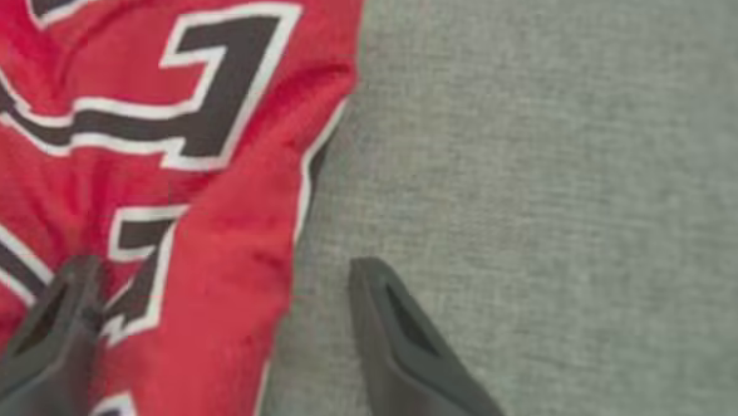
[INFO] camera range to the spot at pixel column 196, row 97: 10.1 centimeters.
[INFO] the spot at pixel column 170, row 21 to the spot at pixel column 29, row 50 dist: 3.3 centimeters.
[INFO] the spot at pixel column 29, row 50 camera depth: 11.1 centimeters.
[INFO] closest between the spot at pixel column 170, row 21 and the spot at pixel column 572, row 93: The spot at pixel column 170, row 21.
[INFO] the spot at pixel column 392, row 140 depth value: 12.4 centimeters.
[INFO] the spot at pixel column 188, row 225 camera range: 9.2 centimeters.
